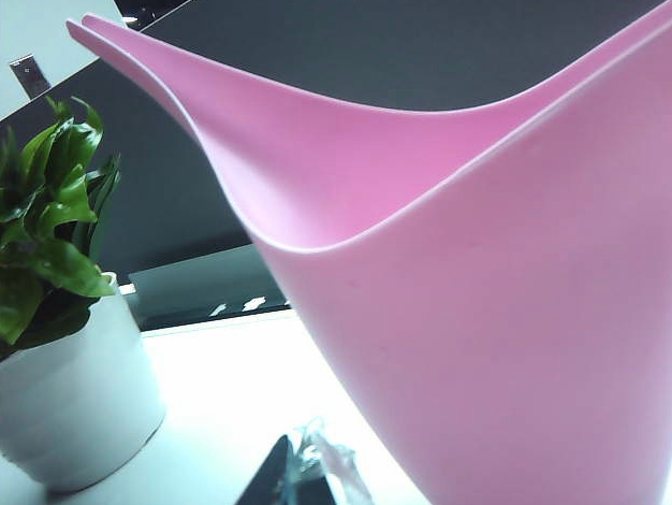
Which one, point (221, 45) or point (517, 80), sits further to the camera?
point (221, 45)

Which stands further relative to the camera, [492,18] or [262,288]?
[262,288]

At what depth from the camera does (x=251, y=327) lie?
0.574 m

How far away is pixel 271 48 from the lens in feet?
1.778

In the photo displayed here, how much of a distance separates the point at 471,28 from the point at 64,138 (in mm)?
368

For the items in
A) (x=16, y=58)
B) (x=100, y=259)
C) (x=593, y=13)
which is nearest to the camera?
(x=593, y=13)

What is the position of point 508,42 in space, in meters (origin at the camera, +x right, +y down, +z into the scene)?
(0.161, -0.196, 0.454)

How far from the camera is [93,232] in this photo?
40.0 cm

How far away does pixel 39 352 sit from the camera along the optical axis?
1.203ft

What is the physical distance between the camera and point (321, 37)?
1.688ft

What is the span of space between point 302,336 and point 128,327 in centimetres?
16.4

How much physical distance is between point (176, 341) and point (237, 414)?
23.7cm

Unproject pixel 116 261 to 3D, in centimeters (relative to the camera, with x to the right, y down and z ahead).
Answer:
(-36.9, 1.5, 82.8)

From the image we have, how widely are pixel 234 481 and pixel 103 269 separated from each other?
2.007 ft

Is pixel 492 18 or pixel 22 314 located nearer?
pixel 22 314

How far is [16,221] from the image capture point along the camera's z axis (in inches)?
13.97

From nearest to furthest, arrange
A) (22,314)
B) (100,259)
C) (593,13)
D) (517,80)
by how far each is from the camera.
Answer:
(22,314)
(593,13)
(517,80)
(100,259)

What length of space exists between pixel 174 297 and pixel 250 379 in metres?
0.361

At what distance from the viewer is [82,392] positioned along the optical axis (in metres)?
0.391

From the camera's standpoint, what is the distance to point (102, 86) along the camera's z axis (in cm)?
67.9

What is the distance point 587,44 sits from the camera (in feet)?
1.417

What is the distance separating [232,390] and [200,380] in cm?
5.8

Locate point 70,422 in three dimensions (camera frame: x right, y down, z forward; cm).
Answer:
(-20.7, 13.2, 38.5)
